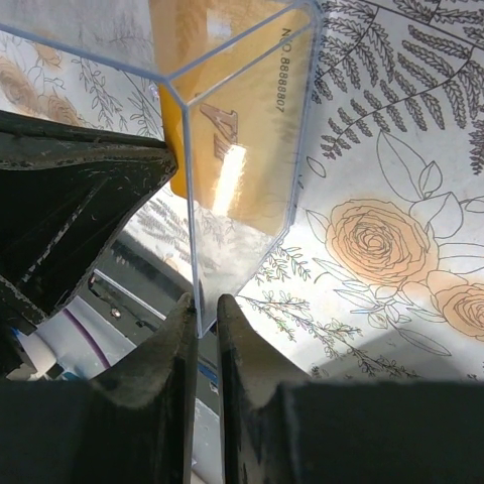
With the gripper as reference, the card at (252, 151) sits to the right.
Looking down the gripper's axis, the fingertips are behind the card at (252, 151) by 4.4 cm.
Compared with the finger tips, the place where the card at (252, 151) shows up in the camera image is higher.
